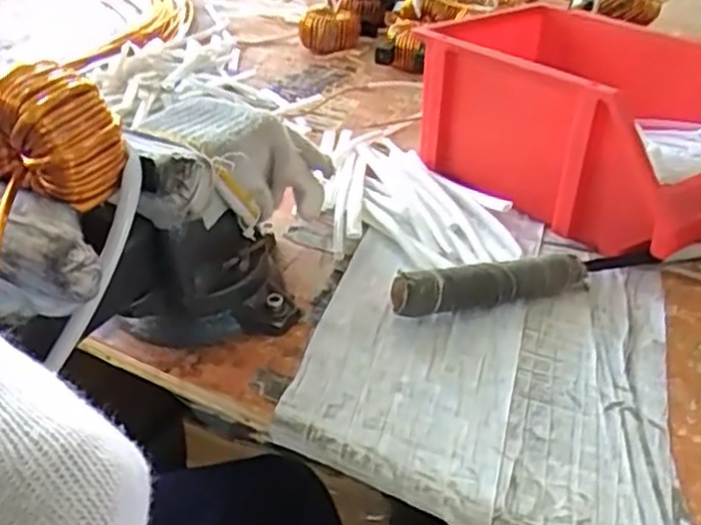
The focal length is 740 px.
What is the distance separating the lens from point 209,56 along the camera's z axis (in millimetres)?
879

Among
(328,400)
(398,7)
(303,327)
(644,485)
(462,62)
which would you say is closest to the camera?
(644,485)

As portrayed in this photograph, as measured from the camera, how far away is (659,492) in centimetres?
36.0

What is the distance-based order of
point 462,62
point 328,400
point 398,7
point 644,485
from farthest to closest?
point 398,7 > point 462,62 > point 328,400 > point 644,485

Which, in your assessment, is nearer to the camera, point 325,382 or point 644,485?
point 644,485

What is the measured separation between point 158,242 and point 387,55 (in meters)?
0.544

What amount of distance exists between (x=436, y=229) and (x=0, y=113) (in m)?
0.319

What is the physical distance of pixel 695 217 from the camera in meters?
0.486

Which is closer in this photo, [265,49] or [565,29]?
[565,29]

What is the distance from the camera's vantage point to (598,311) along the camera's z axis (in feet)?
1.587

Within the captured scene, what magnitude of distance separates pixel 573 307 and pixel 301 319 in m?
0.176

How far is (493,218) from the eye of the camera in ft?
1.869

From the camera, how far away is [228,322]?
1.506 ft

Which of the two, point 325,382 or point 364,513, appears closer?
point 325,382

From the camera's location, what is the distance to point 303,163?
0.508 m

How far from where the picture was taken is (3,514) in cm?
13.5

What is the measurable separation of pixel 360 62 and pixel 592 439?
24.29 inches

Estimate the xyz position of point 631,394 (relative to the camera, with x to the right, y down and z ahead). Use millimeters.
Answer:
(155, 73, 418)

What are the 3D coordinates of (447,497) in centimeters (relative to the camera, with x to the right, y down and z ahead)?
(4.7, 11.3, 35.9)

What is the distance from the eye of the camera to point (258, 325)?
0.462 m

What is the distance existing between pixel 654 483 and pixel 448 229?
0.244 m

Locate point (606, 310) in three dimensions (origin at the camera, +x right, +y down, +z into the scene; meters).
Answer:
(0.164, 0.031, 0.484)

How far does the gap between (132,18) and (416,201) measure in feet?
2.408
